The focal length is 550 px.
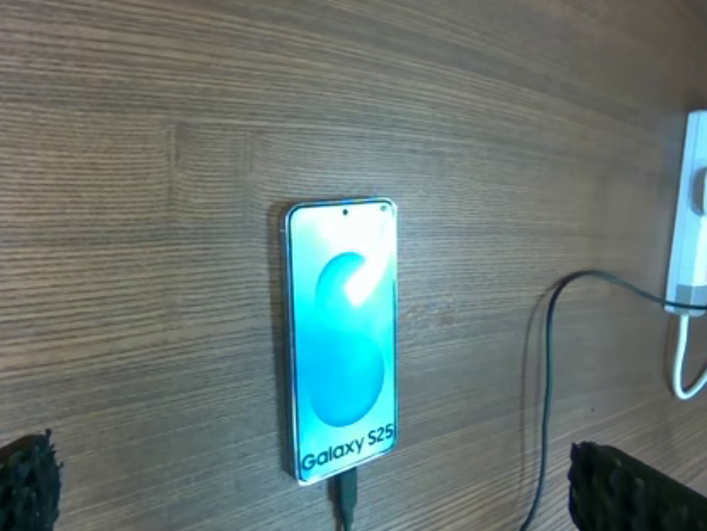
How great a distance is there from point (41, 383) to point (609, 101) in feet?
1.468

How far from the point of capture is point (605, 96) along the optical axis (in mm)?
449

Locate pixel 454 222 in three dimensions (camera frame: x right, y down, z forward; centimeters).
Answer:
(6.2, -2.7, 34.7)

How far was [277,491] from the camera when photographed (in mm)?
281

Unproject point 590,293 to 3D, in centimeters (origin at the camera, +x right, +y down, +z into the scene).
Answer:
(19.8, 2.4, 47.1)

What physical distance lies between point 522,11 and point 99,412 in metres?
0.346

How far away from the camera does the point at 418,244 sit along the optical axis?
12.95 inches

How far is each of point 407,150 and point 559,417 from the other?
0.917 feet

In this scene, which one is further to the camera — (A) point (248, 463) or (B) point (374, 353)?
(B) point (374, 353)

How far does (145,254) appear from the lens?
0.224 meters

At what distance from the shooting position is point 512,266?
39.4 cm

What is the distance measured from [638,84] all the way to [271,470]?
1.432 ft

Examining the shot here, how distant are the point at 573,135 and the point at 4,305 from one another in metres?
0.390

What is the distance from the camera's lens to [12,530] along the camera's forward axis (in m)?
0.080

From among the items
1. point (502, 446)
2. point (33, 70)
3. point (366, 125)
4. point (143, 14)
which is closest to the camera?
point (33, 70)

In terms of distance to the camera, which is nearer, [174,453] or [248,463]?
[174,453]

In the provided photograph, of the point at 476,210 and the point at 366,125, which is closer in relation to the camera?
the point at 366,125

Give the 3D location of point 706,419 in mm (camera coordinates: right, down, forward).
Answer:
(439, 192, 701)

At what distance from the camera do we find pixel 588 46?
16.72 inches

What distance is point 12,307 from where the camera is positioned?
0.637ft

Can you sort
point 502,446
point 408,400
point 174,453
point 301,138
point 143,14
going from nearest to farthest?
point 143,14 < point 174,453 < point 301,138 < point 408,400 < point 502,446

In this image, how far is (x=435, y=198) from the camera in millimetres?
335

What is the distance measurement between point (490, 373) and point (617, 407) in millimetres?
219
